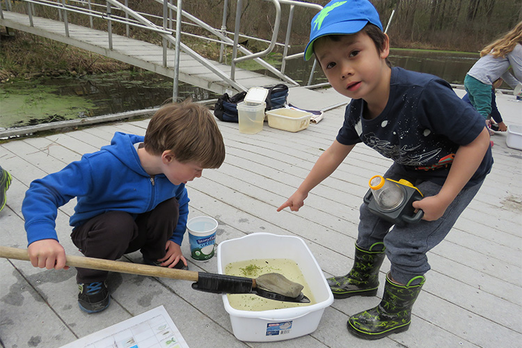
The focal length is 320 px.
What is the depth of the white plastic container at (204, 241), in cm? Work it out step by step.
Opposite edges: (202, 216), (202, 261)
Actual span ≈ 18.8 cm
Span in the image = 261 − 216 = 45 px
Depth = focal length × actual span / span in the image = 320 × 18.8 / 45 = 133.7 cm
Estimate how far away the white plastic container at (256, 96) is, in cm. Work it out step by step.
Opposite edges: (244, 96), (267, 96)
Actual span ≈ 20.7 cm
Span in the image = 267 − 244 = 23 px
Depth = focal length × actual span / span in the image = 320 × 20.7 / 23 = 288.0 cm
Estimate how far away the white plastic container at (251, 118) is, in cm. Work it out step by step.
Opposite edges: (251, 102), (251, 134)
Actual span ≈ 28.3 cm
Span in the image = 134 − 102 = 32 px
Depth = focal length × actual span / span in the image = 320 × 28.3 / 32 = 283.0 cm
